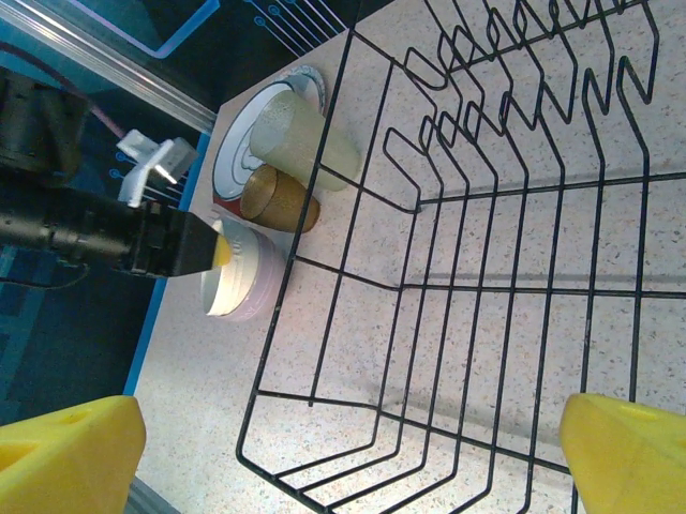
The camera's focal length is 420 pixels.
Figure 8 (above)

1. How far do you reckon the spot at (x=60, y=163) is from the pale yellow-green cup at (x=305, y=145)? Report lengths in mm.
222 mm
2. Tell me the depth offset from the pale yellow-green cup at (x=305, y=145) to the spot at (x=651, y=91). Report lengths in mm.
-142 mm
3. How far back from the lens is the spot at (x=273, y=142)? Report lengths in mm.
432 mm
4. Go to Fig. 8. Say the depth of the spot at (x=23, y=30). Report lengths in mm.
701 mm
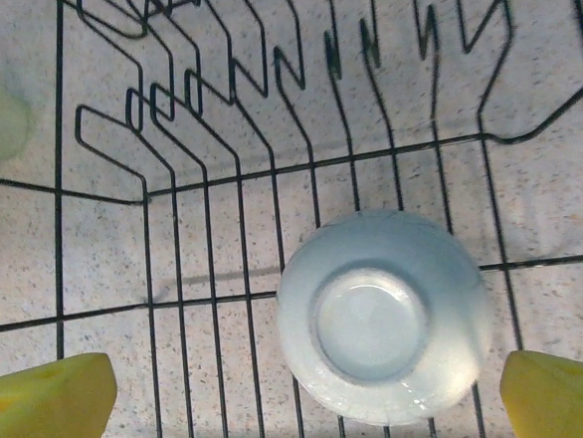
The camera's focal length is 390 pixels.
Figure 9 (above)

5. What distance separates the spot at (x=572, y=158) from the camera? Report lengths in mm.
226 mm
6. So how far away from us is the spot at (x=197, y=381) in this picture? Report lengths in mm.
280 mm
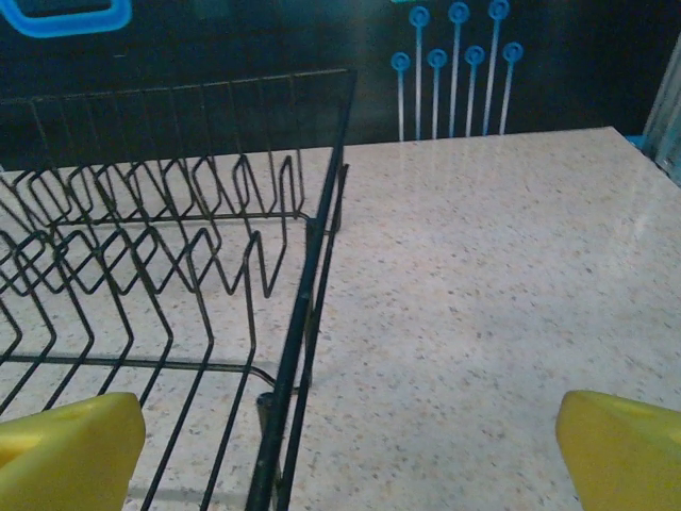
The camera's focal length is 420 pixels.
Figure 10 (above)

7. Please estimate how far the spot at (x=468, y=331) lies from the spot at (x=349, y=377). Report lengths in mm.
80 mm
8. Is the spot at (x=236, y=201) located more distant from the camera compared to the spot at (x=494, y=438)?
yes
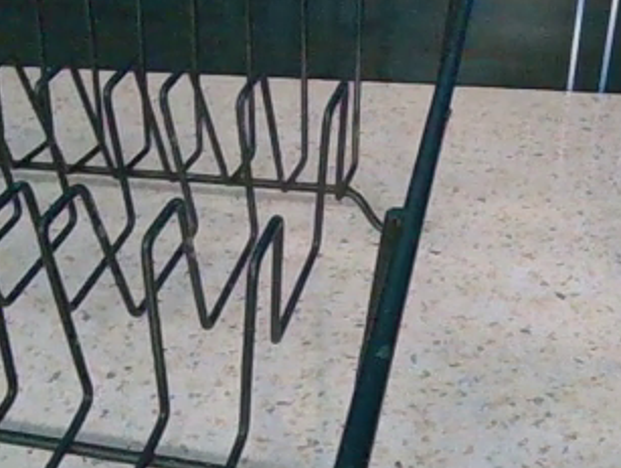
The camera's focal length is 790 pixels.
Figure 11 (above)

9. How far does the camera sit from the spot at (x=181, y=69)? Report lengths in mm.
499 mm
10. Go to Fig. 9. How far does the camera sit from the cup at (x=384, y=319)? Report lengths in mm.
160 mm
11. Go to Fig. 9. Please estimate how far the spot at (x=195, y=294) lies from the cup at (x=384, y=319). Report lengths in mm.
171 mm
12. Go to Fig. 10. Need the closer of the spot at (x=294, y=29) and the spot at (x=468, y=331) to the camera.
the spot at (x=468, y=331)
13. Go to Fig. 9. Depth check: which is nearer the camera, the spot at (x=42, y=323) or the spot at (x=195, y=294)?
the spot at (x=42, y=323)
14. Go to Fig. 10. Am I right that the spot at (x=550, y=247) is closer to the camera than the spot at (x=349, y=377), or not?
no
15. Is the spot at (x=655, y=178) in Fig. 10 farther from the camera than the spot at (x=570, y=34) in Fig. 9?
yes
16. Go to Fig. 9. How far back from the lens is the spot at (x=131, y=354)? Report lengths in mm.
299 mm
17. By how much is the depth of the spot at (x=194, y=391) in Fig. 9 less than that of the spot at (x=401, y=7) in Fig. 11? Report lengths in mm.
169 mm
